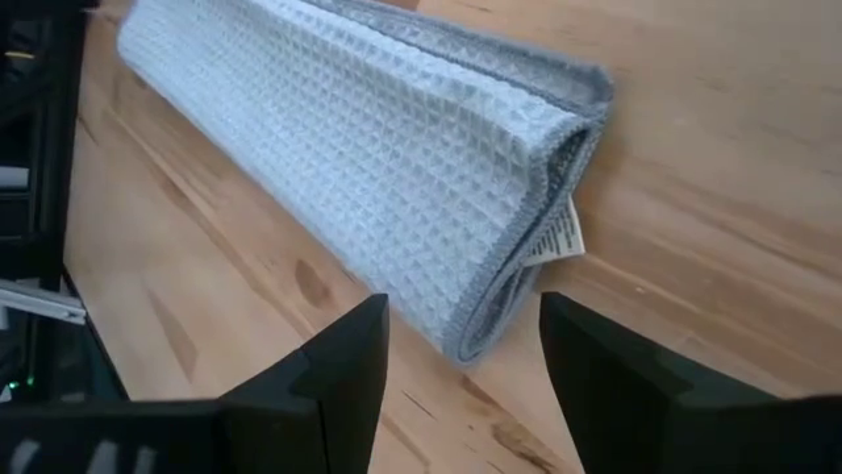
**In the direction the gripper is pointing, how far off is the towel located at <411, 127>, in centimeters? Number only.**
7.3

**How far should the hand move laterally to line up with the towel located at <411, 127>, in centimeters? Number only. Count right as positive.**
-1.7

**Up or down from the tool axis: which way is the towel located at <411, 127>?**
up

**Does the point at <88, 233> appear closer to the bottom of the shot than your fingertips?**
no

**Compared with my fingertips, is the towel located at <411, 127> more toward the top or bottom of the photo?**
top

